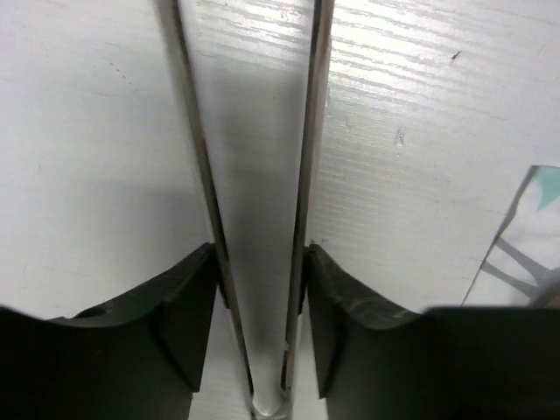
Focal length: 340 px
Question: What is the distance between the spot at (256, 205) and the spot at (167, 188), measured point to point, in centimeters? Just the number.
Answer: 3.7

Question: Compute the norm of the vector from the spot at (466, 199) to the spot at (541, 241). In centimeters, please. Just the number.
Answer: 4.1

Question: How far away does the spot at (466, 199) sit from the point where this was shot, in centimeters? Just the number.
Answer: 14.1

